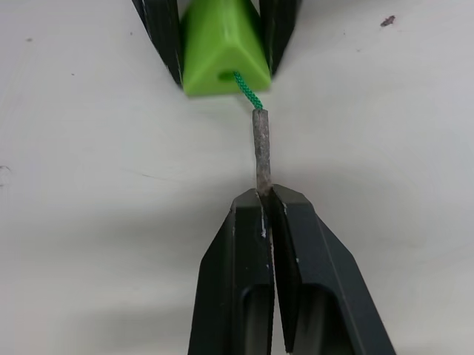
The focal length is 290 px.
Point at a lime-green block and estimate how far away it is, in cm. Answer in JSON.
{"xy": [223, 46], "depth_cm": 8.4}
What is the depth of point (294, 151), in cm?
10.0
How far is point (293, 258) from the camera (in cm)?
6.4
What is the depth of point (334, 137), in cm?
10.2
